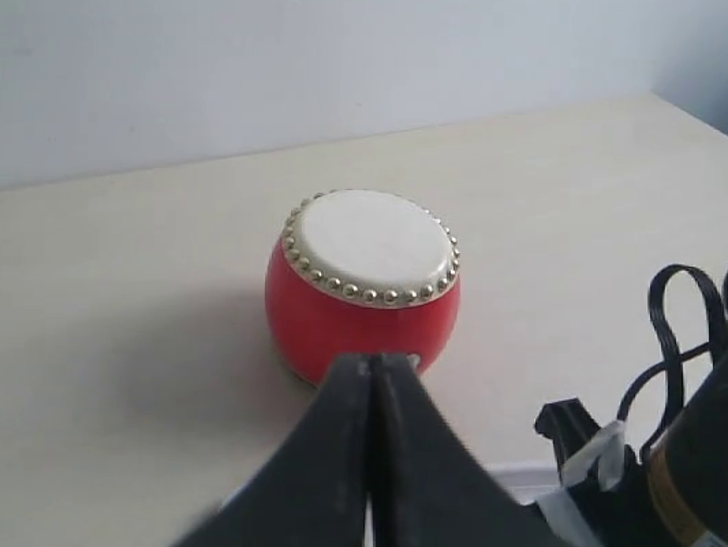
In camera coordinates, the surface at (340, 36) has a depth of 66.6 cm.
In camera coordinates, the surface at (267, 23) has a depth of 61.6 cm.
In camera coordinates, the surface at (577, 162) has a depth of 80.5 cm.
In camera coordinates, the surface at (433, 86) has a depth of 77.6 cm.
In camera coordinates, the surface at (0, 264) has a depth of 52.2 cm.
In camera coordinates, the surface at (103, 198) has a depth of 60.5 cm.
